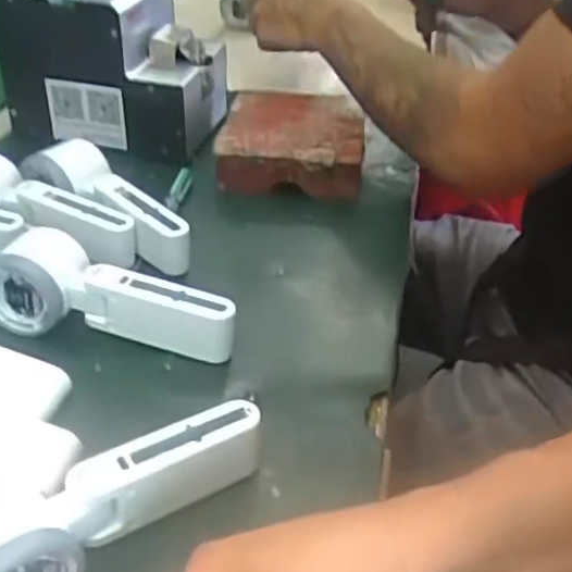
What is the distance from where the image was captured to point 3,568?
1.016ft

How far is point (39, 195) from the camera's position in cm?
56.5

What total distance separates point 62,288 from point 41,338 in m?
0.035

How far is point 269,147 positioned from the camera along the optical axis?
651 mm

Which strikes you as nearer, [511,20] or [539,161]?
[539,161]

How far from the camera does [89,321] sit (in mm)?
497

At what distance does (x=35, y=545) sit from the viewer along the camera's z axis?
0.317 metres

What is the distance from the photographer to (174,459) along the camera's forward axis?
0.370m

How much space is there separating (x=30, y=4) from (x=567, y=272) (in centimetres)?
54.3

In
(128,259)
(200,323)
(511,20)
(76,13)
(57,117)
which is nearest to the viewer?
(200,323)

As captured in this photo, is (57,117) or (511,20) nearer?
(57,117)

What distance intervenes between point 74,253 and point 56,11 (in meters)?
0.262

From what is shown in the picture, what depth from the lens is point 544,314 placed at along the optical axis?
27.70 inches

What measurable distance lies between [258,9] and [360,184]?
0.263 meters

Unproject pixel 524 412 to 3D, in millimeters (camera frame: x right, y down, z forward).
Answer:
(204, 108, 633)

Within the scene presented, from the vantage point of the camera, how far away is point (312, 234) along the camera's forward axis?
0.619 m

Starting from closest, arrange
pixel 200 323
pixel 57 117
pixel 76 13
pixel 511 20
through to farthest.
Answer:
pixel 200 323, pixel 76 13, pixel 57 117, pixel 511 20

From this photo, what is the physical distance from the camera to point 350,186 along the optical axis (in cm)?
65.0

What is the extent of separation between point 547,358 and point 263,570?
505mm

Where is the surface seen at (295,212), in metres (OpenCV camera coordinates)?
(0.008, -0.063, 0.636)

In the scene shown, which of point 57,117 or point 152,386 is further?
point 57,117

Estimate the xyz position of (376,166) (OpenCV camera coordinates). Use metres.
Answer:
(0.089, -0.117, 0.721)

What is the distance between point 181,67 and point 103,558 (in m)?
0.473
